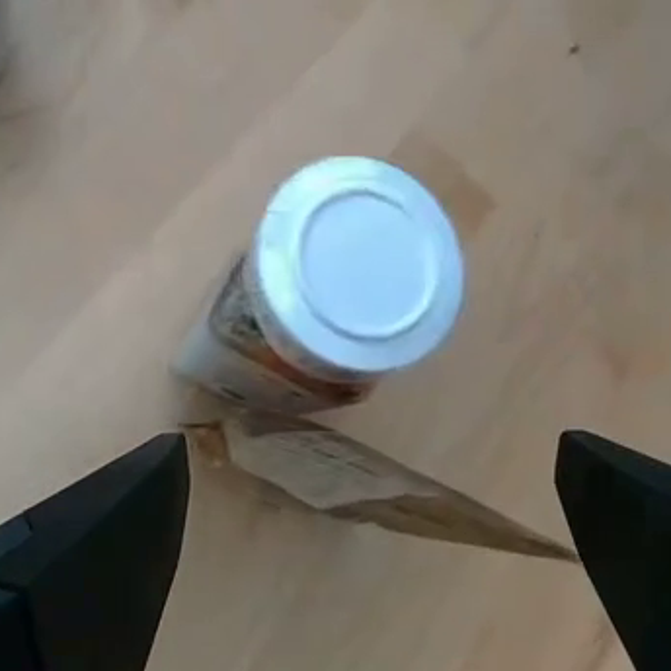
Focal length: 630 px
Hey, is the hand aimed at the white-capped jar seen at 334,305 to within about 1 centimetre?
nope
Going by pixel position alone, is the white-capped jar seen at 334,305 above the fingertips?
yep
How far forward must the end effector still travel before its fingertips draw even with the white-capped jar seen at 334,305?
about 2.0 centimetres
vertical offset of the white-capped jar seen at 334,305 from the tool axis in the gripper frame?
up: 2.3 centimetres
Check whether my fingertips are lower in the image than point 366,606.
nope
